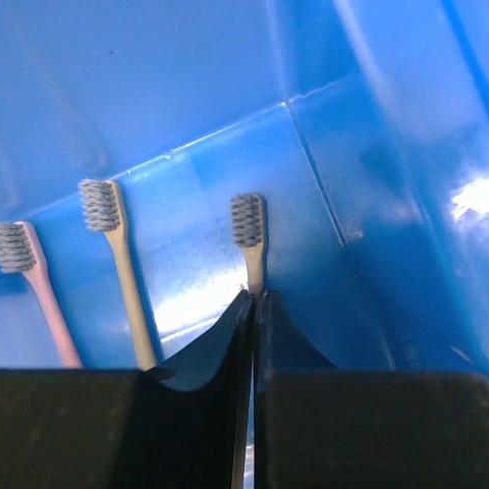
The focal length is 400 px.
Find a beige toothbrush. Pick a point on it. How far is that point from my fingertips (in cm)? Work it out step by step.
Where the fingertips would meet: at (257, 299), depth ≈ 14.9 cm
Beige toothbrush: at (249, 236), depth ≈ 14.5 cm
Forward = object depth − fingertip depth = 14.5 − 14.9 = -0.4 cm
Right of the fingertips ≈ -0.3 cm
Down from the fingertips ≈ -2.3 cm
Distance = √(forward² + right² + down²) = √((-0.4)² + (-0.3)² + (-2.3)²) = 2.4 cm
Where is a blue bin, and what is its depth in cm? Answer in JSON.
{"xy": [172, 102], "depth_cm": 11.7}
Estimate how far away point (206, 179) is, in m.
0.152
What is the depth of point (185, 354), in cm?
8.7
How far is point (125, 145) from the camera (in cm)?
13.2
